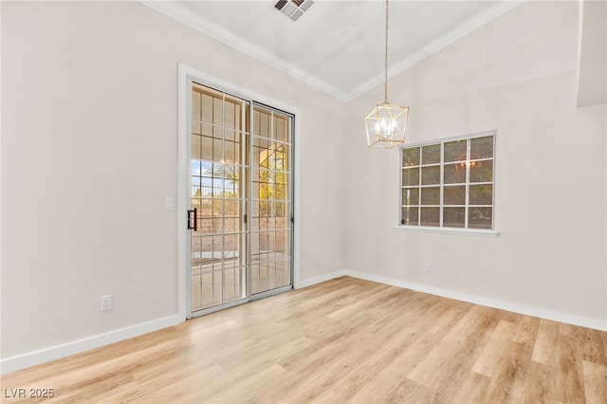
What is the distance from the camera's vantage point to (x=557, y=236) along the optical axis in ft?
10.0

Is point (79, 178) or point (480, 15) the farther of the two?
point (480, 15)

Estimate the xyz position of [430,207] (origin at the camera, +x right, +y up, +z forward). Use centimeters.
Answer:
(188, -8, 412)

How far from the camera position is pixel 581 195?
2.93 m

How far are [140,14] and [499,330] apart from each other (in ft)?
15.2

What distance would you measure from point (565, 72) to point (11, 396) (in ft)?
18.2

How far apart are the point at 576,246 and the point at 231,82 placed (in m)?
4.22

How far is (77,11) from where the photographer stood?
228cm

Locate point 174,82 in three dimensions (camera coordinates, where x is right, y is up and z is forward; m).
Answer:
(-1.32, 1.23, 2.84)

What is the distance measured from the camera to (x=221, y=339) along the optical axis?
2535 millimetres

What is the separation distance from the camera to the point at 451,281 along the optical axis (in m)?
3.78

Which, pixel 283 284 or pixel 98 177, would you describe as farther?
pixel 283 284

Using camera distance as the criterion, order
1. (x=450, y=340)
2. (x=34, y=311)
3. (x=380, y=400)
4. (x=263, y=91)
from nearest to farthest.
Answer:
(x=380, y=400) → (x=34, y=311) → (x=450, y=340) → (x=263, y=91)

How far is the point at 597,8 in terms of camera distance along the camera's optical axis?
5.36ft

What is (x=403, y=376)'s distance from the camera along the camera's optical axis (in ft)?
6.57

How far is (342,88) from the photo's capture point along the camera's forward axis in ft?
15.6

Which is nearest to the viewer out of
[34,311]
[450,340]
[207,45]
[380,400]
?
[380,400]

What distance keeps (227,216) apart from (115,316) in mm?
1420

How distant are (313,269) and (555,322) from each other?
115 inches

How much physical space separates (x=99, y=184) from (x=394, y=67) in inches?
166

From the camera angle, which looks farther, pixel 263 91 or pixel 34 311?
pixel 263 91

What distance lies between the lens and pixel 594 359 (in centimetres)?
225

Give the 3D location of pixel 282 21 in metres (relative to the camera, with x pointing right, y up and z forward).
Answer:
(-0.25, 2.09, 3.21)
